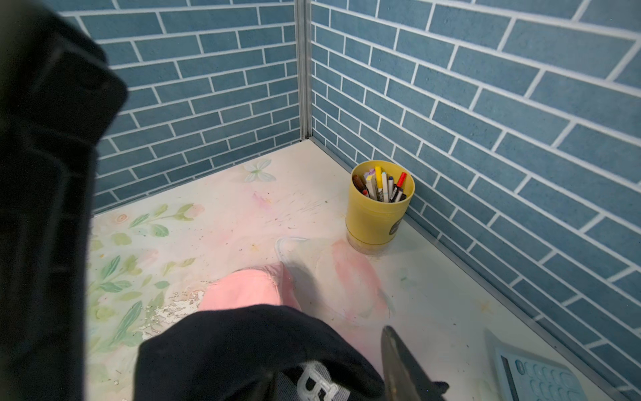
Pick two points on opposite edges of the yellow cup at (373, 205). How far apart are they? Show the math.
True span ≈ 10.3 cm
Edge pixels: (348, 195), (401, 218)
Span in the image = sqrt((401 - 348)^2 + (218 - 195)^2) = 58 px
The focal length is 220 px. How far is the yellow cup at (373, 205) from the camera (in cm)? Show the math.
Distance = focal length * true span / span in the image = 220 * 10.3 / 58 = 39.1 cm
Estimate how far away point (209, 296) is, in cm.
39.0
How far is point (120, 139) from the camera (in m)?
0.54
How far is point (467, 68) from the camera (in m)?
0.36
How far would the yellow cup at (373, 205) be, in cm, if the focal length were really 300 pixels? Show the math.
Distance = focal length * true span / span in the image = 300 * 10.3 / 58 = 53.3 cm
